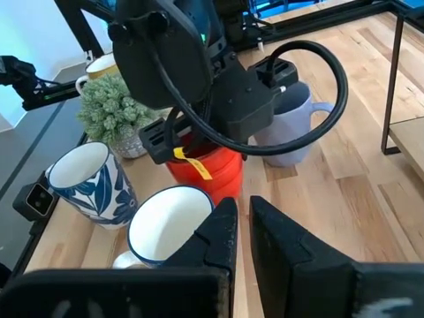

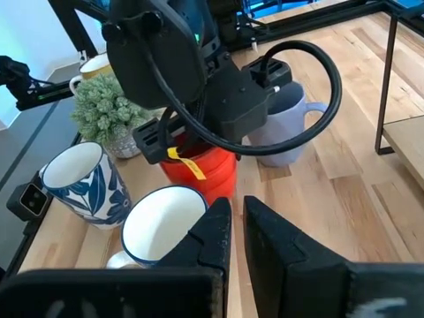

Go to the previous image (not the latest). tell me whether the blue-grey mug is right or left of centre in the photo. left
